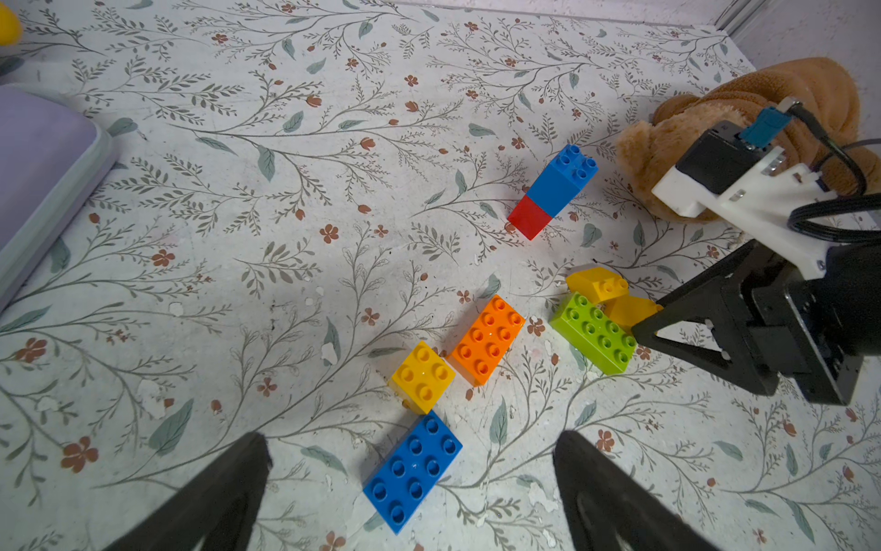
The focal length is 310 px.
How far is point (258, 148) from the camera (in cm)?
28.9
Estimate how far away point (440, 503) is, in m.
0.209
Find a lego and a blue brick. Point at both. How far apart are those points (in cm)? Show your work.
Lego: pixel (420, 381), depth ≈ 19.9 cm
Blue brick: pixel (405, 479), depth ≈ 19.6 cm
Difference across the image ≈ 5.7 cm
Depth difference = 19.9 - 19.6 = 0.3 cm
Distance = sqrt(difference across the image^2 + depth difference^2) = sqrt(5.7^2 + 0.3^2) = 5.7 cm
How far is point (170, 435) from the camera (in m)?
0.200
